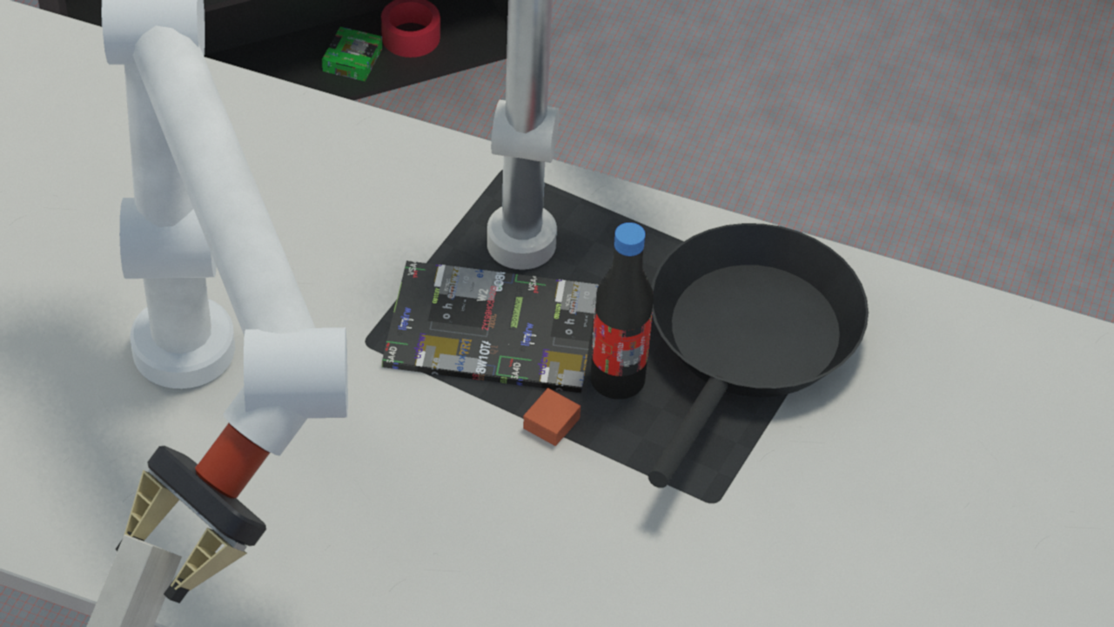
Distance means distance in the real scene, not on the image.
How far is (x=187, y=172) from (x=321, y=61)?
1.86 m

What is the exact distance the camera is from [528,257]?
2635mm

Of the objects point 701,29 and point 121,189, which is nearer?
point 121,189

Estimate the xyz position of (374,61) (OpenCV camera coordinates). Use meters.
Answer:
(-0.315, -0.435, 4.058)

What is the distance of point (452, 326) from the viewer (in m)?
2.58

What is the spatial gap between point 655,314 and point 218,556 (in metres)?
0.64

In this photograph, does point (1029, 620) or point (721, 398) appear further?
point (721, 398)

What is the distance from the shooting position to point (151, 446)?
97.39 inches

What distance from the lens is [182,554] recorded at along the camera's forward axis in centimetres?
238.6

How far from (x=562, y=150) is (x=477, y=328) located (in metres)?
1.41

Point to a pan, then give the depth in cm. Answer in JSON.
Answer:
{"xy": [753, 318], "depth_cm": 261.3}

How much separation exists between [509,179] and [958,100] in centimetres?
168.5

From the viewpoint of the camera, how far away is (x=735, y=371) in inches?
100.88

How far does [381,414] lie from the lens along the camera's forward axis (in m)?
2.51

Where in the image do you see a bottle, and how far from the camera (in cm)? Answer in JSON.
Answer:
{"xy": [622, 320], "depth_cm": 243.7}

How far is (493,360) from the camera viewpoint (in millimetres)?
2553

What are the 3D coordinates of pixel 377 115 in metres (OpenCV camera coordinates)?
(-0.215, -0.237, 2.808)

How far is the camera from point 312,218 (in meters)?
2.69

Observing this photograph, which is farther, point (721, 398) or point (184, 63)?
point (721, 398)
